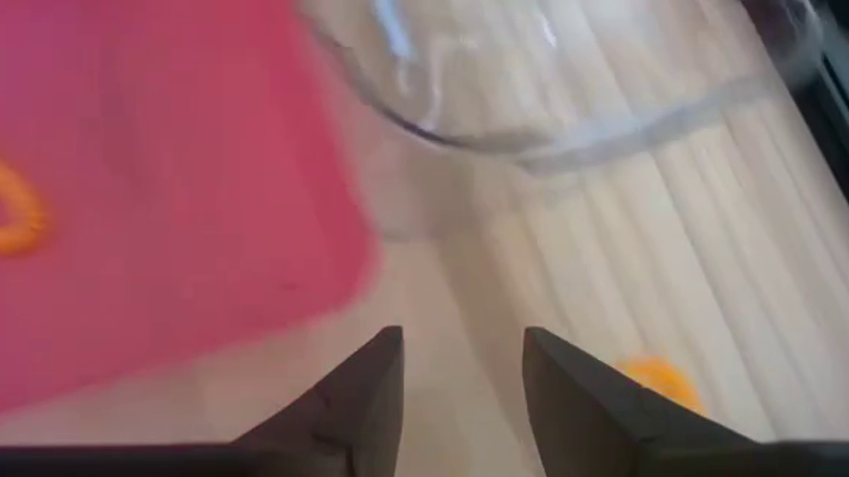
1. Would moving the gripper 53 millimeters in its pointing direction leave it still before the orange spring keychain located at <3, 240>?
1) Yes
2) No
1) Yes
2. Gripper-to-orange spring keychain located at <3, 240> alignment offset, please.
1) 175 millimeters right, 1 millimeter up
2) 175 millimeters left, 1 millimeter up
2) 175 millimeters left, 1 millimeter up
